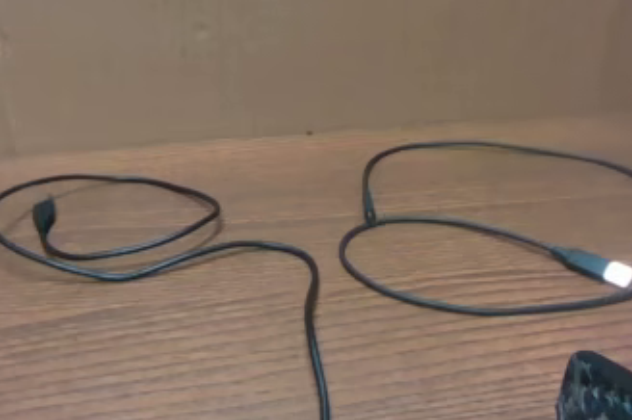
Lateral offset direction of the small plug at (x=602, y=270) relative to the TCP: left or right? Right
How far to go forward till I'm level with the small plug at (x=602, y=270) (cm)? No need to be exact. 27 cm
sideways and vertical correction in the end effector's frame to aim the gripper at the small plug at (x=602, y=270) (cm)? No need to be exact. Right by 22 cm; down by 17 cm
